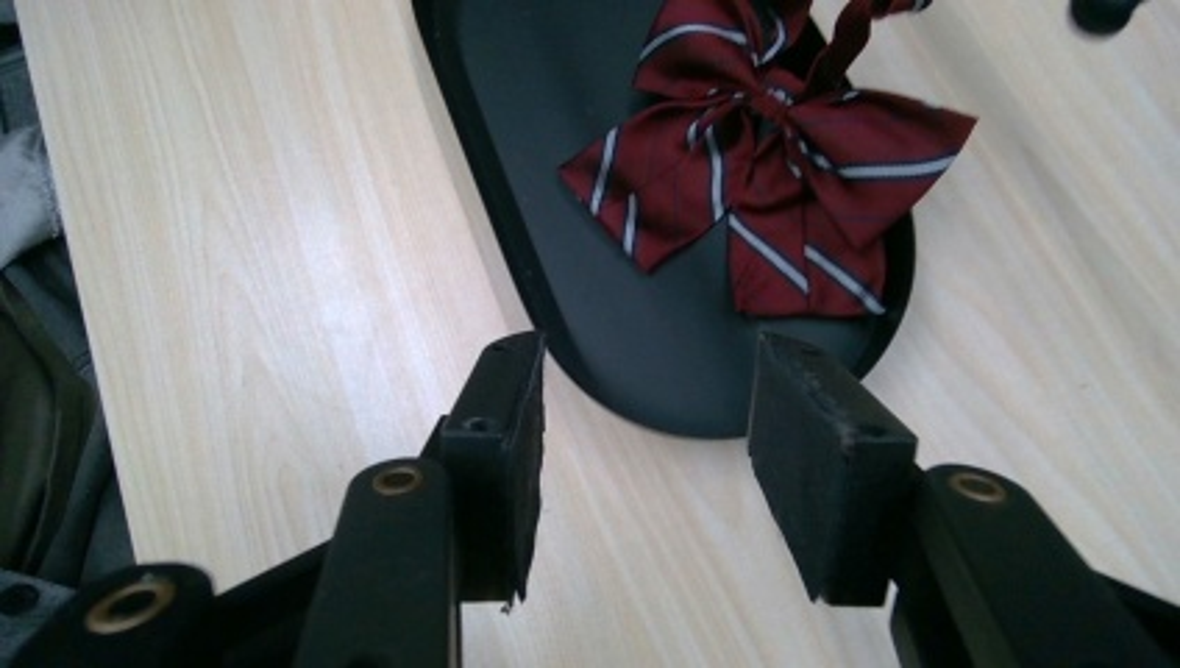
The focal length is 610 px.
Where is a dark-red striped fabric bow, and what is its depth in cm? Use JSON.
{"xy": [780, 157], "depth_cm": 24.3}
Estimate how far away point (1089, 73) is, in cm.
26.9
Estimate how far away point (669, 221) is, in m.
0.26
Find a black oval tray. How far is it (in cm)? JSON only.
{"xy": [652, 343], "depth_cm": 25.4}
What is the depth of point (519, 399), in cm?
8.0
